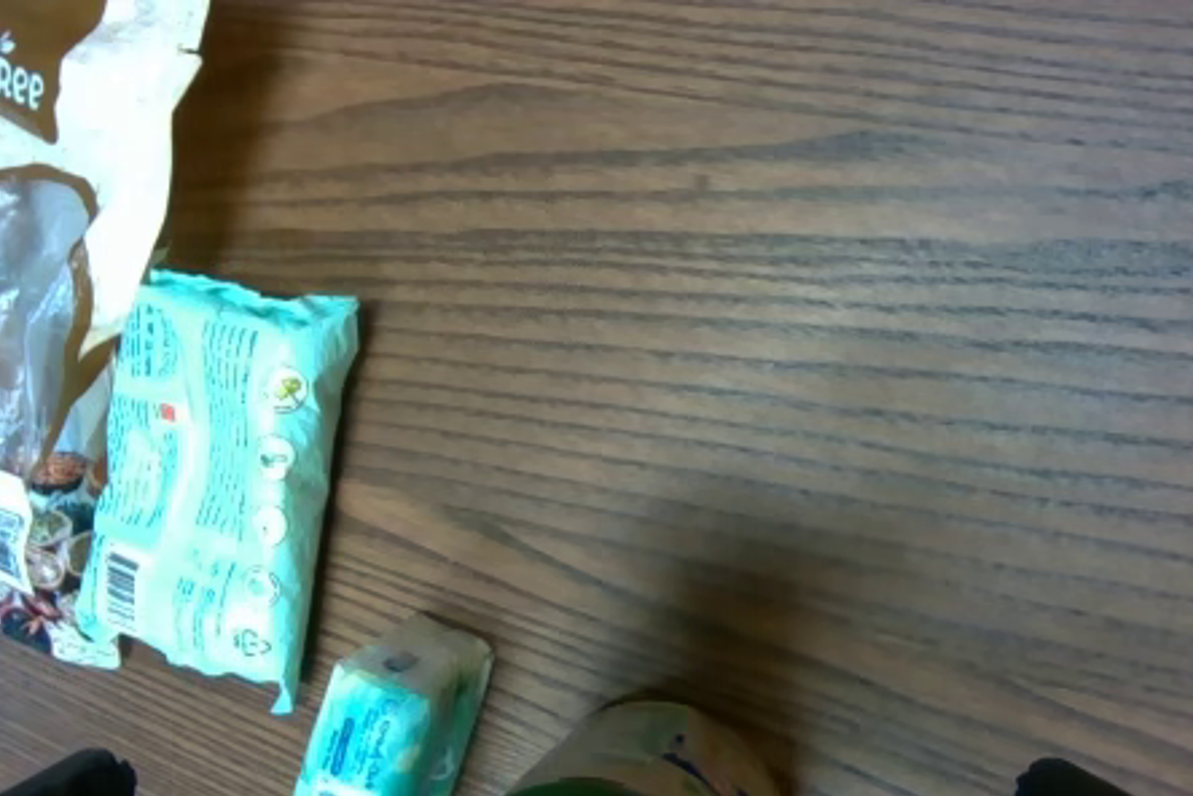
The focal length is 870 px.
Query: If you guide a person facing the camera toward the snack pouch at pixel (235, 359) by clock directions, with 12 straight ahead, is it closer to 3 o'clock or 9 o'clock?
A: 3 o'clock
B: 9 o'clock
Result: A: 3 o'clock
Query: Suppose I mirror this picture across its horizontal axis. Would the snack pouch then appear on the right or left?
A: left
B: right
Result: A: left
